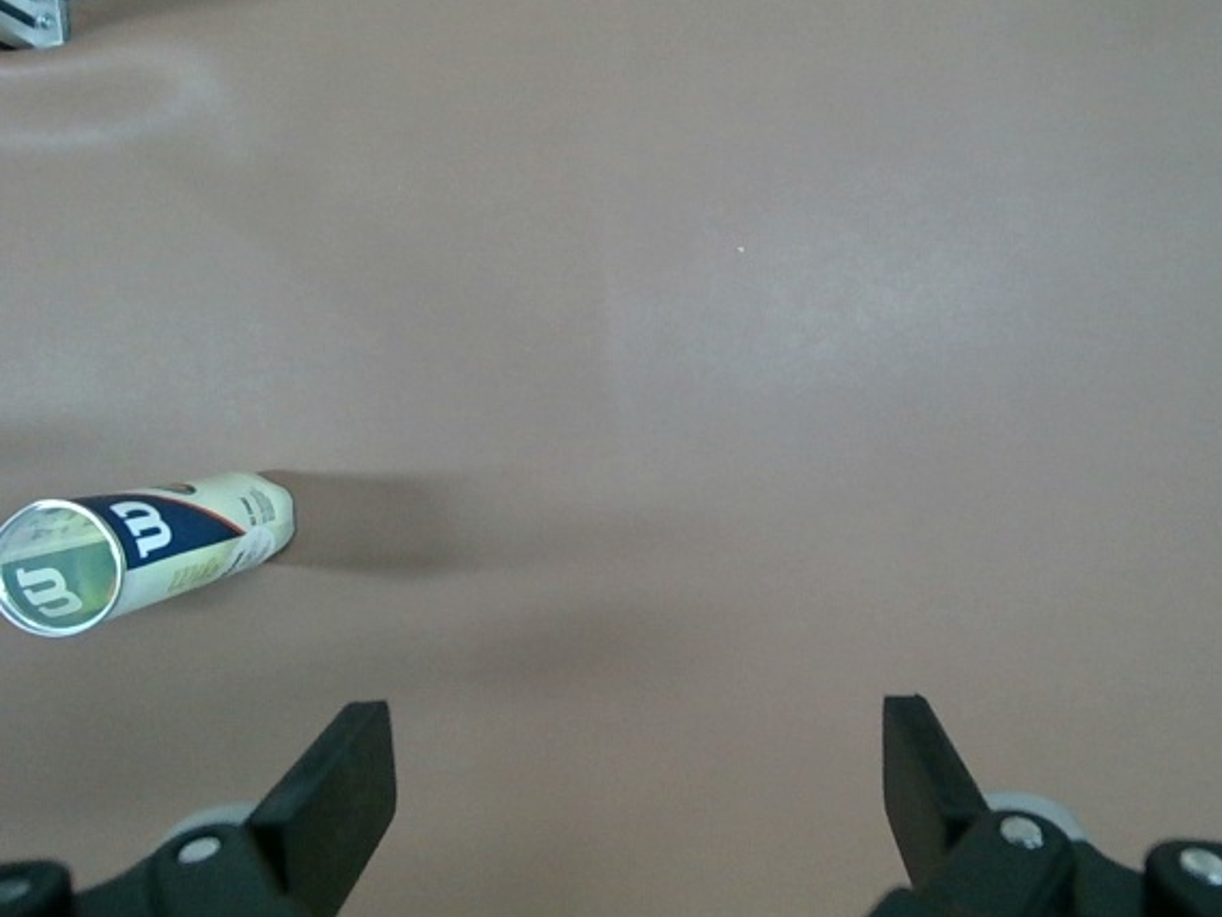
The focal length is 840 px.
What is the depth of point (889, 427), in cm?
64.9
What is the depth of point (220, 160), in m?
0.654
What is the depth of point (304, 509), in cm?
66.0
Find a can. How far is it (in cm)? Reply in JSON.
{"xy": [82, 560], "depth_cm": 48.0}
